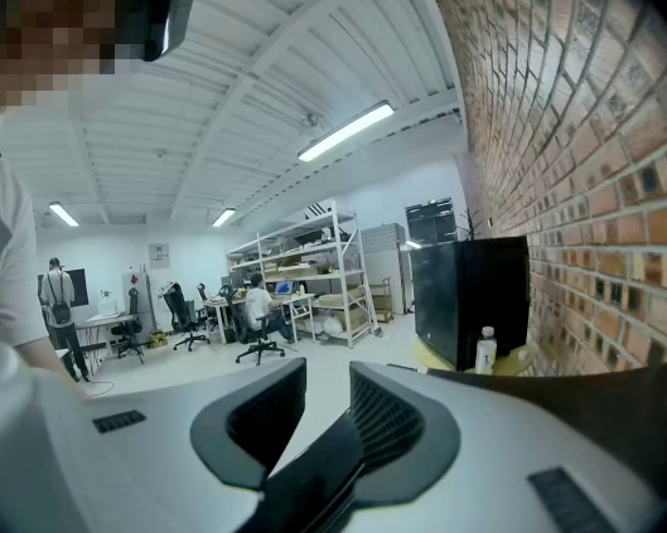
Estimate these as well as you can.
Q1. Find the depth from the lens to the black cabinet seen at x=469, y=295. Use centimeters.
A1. 59.3

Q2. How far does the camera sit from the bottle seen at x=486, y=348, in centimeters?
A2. 53.6

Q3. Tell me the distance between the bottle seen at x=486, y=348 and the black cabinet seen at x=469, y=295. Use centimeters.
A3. 19.7

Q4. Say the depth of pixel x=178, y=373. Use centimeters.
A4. 189.1

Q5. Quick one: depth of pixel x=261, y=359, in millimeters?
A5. 2370

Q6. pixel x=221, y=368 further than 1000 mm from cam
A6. yes

